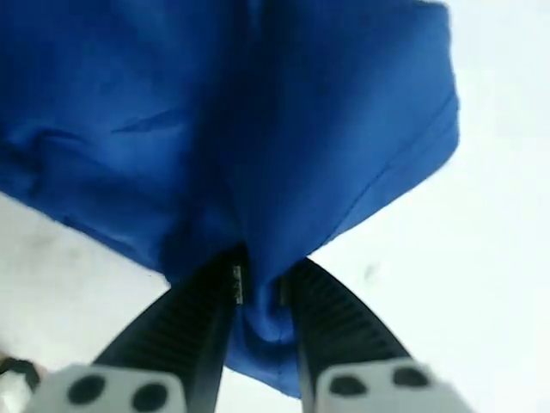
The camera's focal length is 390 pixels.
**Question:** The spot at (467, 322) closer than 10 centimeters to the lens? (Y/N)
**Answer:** N

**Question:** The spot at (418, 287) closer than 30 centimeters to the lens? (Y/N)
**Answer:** Y

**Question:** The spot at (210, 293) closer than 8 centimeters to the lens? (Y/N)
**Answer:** N

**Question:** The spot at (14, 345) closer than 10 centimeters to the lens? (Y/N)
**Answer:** N

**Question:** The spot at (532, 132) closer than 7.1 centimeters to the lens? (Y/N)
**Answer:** N

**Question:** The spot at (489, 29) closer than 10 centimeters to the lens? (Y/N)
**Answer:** N

